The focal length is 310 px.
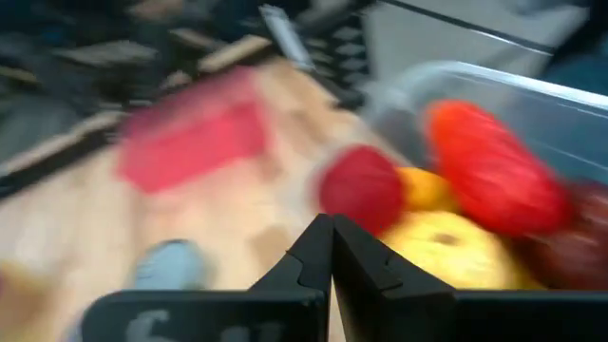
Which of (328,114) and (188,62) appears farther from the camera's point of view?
(328,114)

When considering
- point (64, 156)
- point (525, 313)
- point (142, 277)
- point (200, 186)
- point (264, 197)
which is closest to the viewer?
point (525, 313)

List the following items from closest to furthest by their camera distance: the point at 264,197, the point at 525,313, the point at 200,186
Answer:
1. the point at 525,313
2. the point at 264,197
3. the point at 200,186

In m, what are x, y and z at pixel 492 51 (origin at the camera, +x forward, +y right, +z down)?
(1.864, 1.143, -0.748)

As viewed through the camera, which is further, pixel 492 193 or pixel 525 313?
pixel 492 193

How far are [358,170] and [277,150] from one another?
31.4 centimetres

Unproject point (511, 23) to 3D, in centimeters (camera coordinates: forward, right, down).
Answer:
(202.8, 137.2, -100.6)

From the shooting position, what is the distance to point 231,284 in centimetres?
35.6

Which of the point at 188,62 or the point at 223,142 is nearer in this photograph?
the point at 188,62

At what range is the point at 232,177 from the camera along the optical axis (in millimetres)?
487

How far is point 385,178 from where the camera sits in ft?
0.64

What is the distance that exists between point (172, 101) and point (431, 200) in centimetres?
53.5

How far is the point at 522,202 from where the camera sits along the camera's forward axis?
0.558 ft

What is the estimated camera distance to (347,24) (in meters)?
0.74

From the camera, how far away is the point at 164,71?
0.29 m

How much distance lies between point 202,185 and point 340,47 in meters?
0.50

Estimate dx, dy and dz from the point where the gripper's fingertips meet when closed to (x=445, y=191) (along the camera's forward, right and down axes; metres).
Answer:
(0.095, 0.083, -0.007)

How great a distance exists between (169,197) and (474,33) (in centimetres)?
229.0

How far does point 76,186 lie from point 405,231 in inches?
26.55

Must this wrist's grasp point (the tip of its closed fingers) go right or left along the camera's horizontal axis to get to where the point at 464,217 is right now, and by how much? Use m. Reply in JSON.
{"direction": "right", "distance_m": 0.088}

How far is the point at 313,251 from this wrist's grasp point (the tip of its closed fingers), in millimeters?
35

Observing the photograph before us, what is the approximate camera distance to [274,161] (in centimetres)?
48.2

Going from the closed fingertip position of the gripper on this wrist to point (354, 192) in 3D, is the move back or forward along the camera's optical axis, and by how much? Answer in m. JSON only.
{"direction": "forward", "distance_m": 0.081}

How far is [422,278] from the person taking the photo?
0.06 metres

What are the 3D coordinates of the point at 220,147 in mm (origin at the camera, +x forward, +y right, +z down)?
(475, -131, -40)

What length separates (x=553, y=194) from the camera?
17.1 cm

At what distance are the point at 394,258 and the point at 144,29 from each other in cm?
30.0
